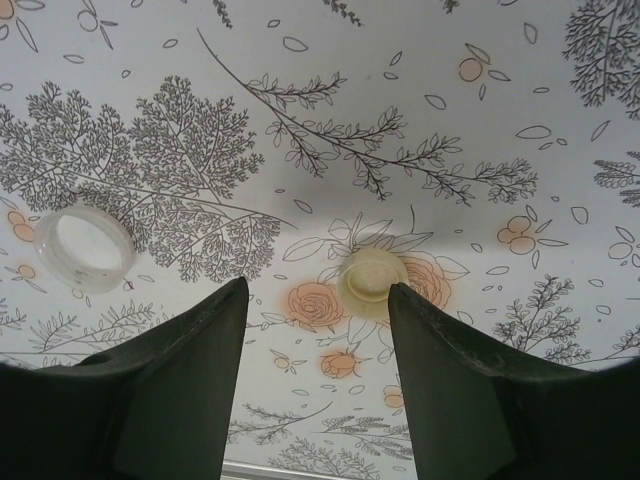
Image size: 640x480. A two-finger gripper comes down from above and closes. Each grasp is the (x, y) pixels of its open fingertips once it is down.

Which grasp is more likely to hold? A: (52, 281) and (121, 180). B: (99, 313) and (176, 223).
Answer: A

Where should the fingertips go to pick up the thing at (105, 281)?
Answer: [[36, 187], [145, 292]]

